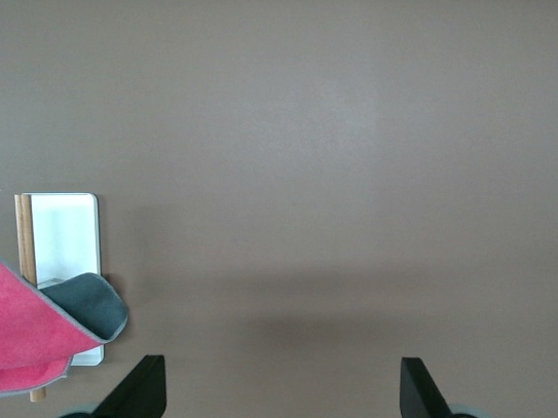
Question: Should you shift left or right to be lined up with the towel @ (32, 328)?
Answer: left

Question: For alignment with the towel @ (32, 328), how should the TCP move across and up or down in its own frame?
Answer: 0.299 m to the left and 0.088 m down

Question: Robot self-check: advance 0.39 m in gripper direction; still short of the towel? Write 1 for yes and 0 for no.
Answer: 0

